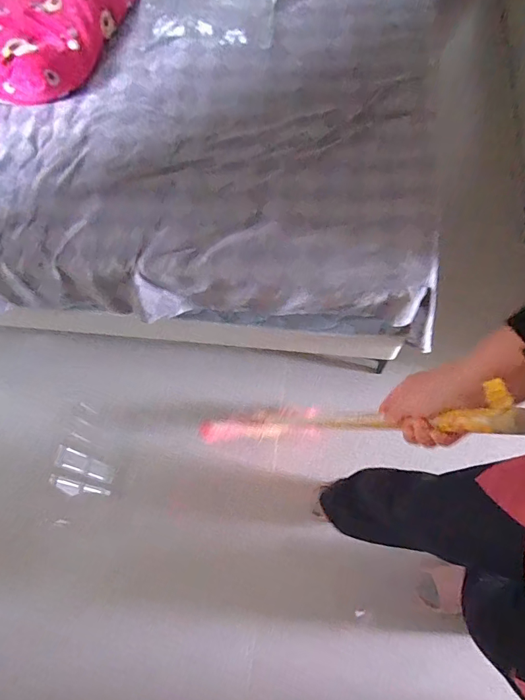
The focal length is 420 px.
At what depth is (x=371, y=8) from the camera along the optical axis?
116.7cm

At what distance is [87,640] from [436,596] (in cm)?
87.0

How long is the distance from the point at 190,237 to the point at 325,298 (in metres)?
0.312

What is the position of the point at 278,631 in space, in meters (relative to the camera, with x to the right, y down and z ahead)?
(0.044, 0.744, 1.024)

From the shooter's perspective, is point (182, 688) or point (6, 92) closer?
point (182, 688)

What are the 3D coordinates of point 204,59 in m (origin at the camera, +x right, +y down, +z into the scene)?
(-0.143, -0.716, 1.142)

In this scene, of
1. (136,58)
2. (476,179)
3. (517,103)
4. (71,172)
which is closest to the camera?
(71,172)

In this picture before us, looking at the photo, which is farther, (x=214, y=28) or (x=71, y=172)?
(x=214, y=28)

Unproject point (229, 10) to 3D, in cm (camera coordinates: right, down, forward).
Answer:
(-8.1, -84.1, 116.2)

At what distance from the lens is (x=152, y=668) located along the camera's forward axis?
938mm

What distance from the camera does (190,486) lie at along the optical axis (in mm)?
1171

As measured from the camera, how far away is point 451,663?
0.918 metres

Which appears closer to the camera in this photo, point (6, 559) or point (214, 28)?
point (214, 28)

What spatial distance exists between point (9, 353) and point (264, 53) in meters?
1.260

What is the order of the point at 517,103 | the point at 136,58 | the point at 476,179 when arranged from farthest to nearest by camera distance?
the point at 476,179 > the point at 517,103 > the point at 136,58

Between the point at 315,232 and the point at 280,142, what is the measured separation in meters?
0.258

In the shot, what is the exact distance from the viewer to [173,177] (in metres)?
0.976

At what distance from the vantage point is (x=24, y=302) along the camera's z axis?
3.489 feet

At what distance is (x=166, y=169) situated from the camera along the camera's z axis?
989 mm

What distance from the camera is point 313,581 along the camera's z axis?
1071 mm

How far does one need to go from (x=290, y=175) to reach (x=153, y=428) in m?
0.757

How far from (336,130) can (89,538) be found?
1.196 meters

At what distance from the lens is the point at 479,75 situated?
1224 millimetres
